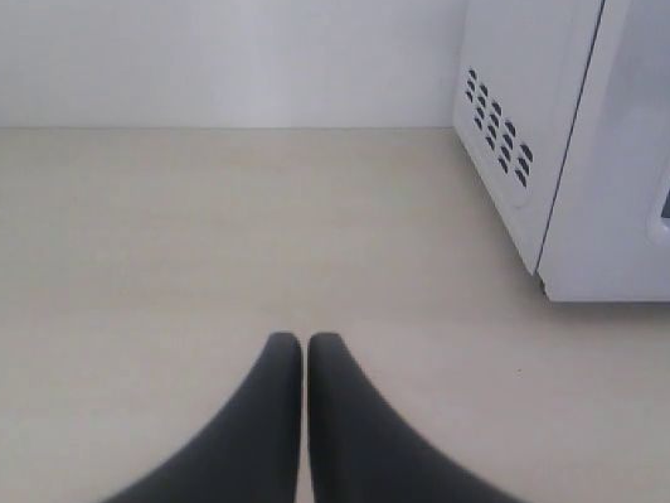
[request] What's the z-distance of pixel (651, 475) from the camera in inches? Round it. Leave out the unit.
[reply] 13
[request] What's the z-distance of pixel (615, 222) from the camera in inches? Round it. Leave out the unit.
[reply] 15
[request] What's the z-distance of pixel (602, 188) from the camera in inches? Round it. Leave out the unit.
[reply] 14
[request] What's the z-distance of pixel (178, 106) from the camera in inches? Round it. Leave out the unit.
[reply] 25
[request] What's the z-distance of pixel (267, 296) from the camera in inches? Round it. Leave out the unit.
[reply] 17
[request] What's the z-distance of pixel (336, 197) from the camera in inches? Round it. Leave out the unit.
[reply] 22
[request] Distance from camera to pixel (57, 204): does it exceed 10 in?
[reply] yes
